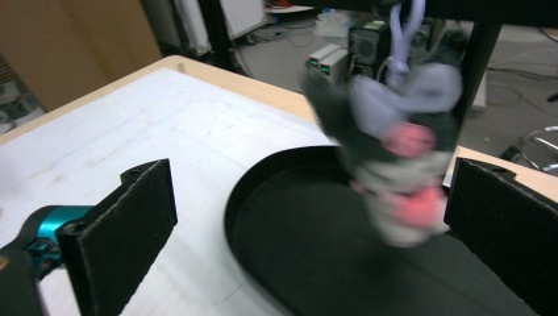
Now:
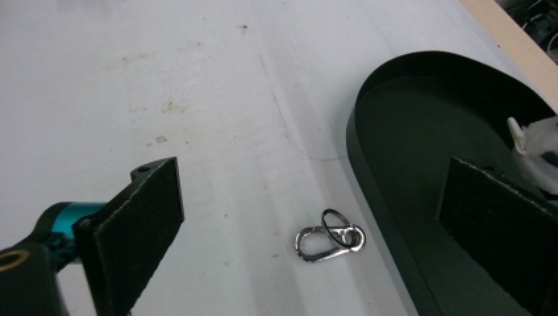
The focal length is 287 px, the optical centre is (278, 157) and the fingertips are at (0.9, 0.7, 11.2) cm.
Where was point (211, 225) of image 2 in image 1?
out of view
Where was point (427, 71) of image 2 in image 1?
[275, 171]
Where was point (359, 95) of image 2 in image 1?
[229, 215]
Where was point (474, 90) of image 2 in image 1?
[317, 165]
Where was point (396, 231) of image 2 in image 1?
out of view
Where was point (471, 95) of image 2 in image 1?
[318, 169]
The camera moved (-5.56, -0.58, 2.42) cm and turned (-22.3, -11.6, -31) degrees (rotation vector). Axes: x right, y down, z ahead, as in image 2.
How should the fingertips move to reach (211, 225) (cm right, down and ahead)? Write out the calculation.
In image 1: out of view, so can't triangulate
Estimated depth ≈ 20.0 cm
Right of the camera = (x − centre x) × depth / focal length = (211 − 278) × 20.0 / 287 = -4.7 cm
Down from the camera = (y − centre y) × depth / focal length = (225 − 157) × 20.0 / 287 = 4.7 cm
From the fingertips = (right, down, depth) − fingertips = (-4.7, 4.7, 20.0) − (0.9, 0.7, 11.2) = (-5.6, 4.0, 8.8) cm
Between the fingers? no
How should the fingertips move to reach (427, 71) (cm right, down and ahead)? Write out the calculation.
In image 1: (275, 171)
Lens distortion: small
Corrected for the turn = (275, 171) rotated by (22.3, 11.6, 31) degrees = (357, 73)
Parallax in x = 357 − 427 = -70 px
Pixels from centre = 357 − 278 = 79 px
Depth = (focal length × move right − pixels from centre × move ahead) / parallax = (287 × (-5.56) − 79 × 2.42) / (-70) = (-1595.72 − 191.18) / (-70) = -1786.9 / (-70) = 25.5 cm
Right of the camera = (x − centre x) × depth / focal length = (427 − 278) × 25.5 / 287 = 13.2 cm
Down from the camera = (y − centre y) × depth / focal length = (71 − 157) × 25.5 / 287 = -7.6 cm
From the fingertips = (right, down, depth) − fingertips = (13.2, -7.6, 25.5) − (0.9, 0.7, 11.2) = (12.3, -8.3, 14.3) cm
Between the fingers? no
